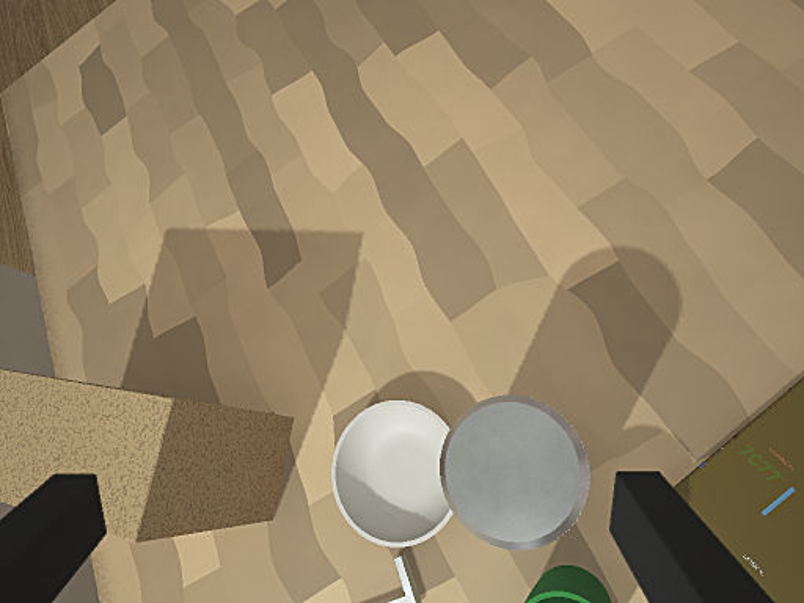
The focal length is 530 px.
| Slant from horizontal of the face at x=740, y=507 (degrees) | 0 |
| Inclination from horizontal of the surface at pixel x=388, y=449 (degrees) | 1 |
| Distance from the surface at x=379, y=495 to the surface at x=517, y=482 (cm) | 15.6 |
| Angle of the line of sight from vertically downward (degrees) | 26 |
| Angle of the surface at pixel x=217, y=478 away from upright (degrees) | 0 |
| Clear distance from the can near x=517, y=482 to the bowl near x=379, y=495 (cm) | 0.6 |
